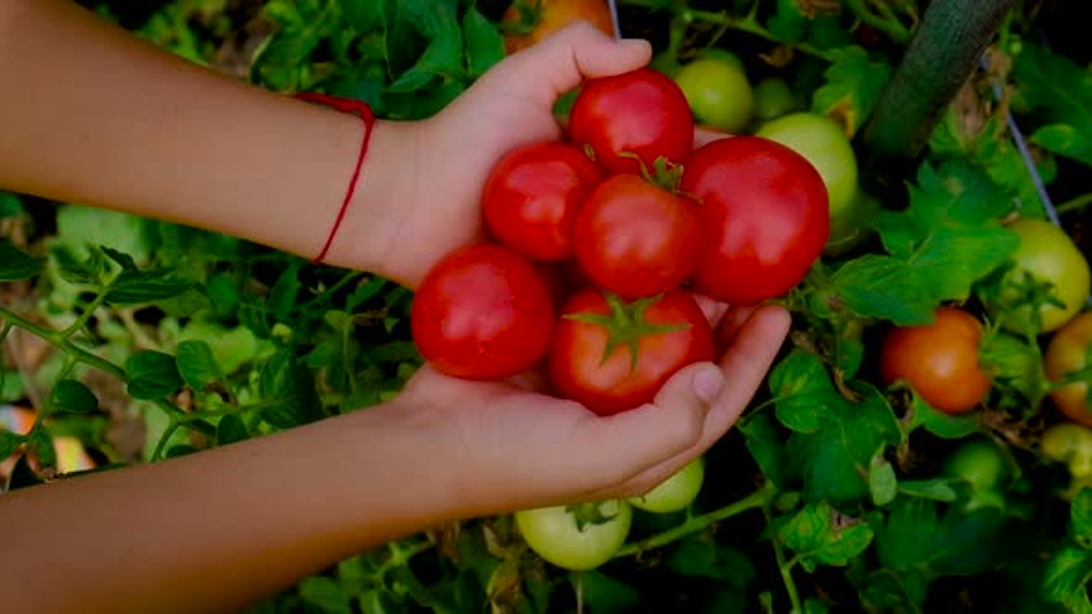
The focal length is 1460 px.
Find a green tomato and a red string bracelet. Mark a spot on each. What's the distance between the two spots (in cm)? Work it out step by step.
Green tomato: pixel (576, 531), depth: about 52.1 cm
Red string bracelet: pixel (365, 141), depth: about 50.9 cm
Offset across the image: about 15.6 cm
Depth offset = 52.1 - 50.9 = 1.2 cm
Total distance = sqrt(offset across the image^2 + depth offset^2) = sqrt(15.6^2 + 1.2^2) = 15.6 cm
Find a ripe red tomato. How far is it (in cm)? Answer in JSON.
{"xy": [624, 346], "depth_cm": 44.6}
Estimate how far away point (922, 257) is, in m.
0.527
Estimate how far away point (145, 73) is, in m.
0.481
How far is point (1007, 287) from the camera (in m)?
0.557
